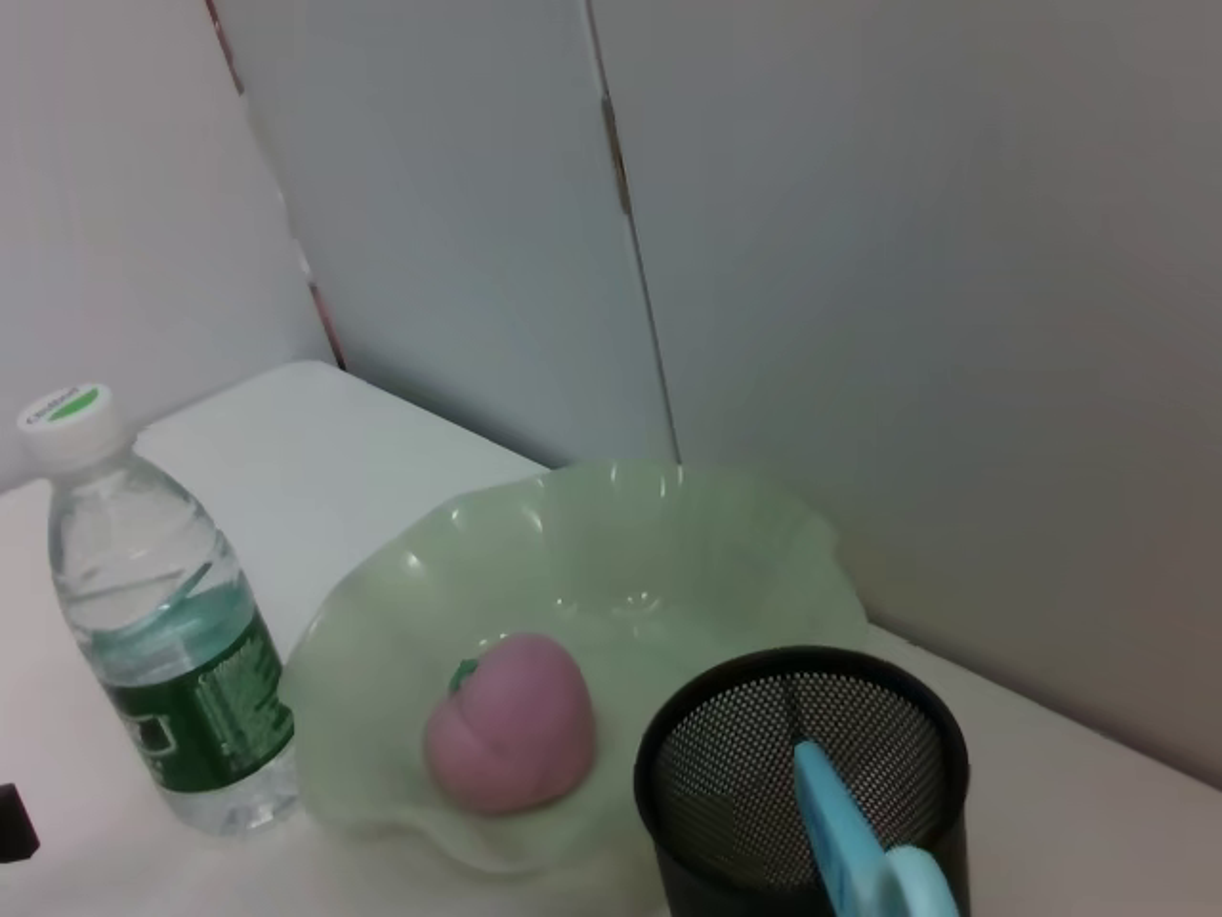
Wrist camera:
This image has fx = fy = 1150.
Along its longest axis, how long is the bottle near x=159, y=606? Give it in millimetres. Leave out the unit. 180
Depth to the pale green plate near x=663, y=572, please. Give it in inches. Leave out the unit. 19.9
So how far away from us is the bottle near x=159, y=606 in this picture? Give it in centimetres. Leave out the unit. 39.5
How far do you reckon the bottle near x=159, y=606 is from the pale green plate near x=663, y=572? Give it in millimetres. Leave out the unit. 207
